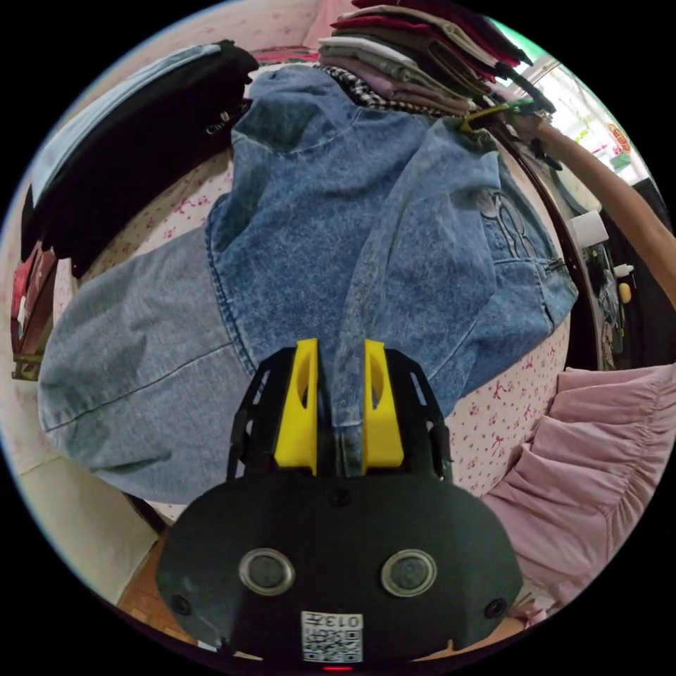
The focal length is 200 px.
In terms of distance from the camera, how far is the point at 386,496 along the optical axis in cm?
4.5

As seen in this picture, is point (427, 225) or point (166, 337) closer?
point (166, 337)

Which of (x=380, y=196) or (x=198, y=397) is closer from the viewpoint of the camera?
(x=198, y=397)

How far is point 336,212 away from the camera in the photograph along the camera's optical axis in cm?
18.6

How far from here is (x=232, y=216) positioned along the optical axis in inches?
6.24

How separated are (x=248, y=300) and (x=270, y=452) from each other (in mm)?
148

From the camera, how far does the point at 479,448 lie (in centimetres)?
21.9

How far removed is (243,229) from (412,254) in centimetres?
17.9

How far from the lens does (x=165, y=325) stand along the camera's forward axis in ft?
0.51

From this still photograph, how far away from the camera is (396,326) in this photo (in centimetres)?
18.9

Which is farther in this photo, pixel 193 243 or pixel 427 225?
pixel 427 225

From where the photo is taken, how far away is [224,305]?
0.17 meters

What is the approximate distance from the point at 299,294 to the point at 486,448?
1.064ft

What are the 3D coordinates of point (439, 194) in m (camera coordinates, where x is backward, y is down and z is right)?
(-0.205, -0.202, 0.134)

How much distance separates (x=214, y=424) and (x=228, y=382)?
1.80 inches

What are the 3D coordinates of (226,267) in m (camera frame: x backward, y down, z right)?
(-0.165, -0.074, -0.109)

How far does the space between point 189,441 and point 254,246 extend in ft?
0.69

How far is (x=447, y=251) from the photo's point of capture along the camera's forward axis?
19.3cm

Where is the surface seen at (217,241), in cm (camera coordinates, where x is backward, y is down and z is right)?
(-15.9, -10.1, -12.0)

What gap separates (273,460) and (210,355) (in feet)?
0.48

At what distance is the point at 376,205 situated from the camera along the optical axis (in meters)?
0.20
